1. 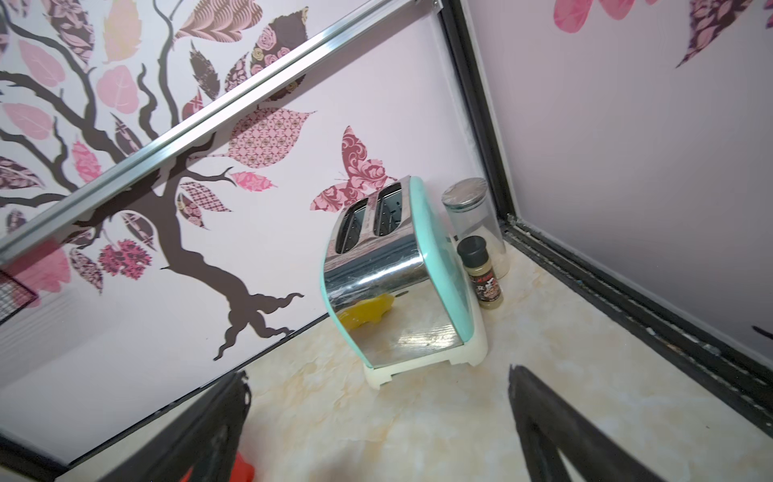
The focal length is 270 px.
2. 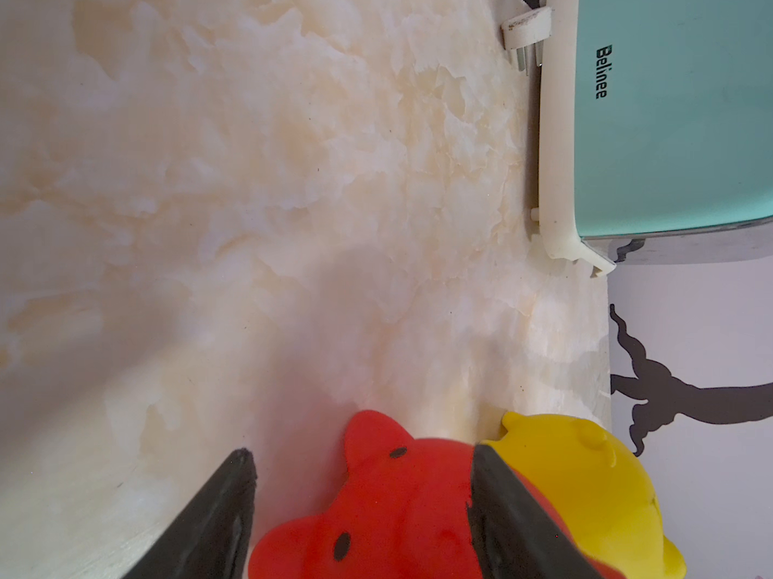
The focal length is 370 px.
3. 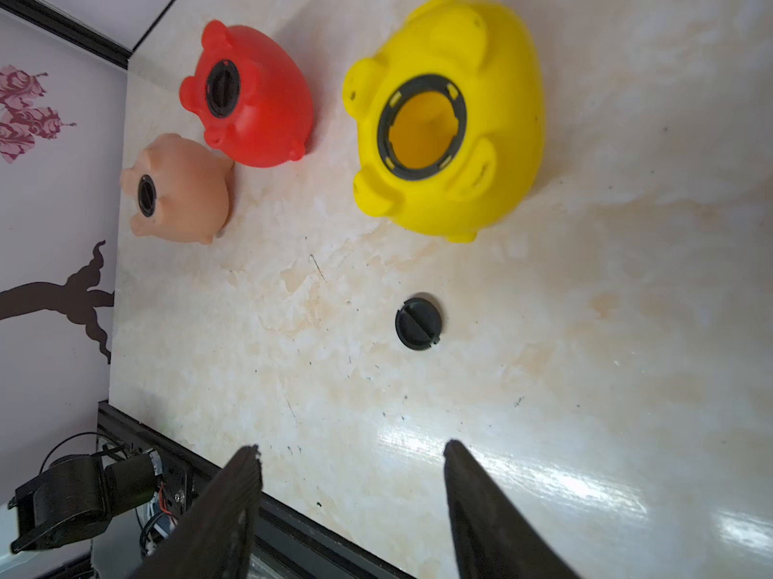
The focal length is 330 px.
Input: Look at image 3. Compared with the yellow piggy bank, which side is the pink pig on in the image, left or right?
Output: Left
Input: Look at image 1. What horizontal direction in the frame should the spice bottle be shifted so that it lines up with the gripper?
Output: Left
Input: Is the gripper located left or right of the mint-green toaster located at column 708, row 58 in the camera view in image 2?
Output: Left
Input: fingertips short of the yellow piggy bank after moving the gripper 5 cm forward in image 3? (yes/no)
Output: Yes
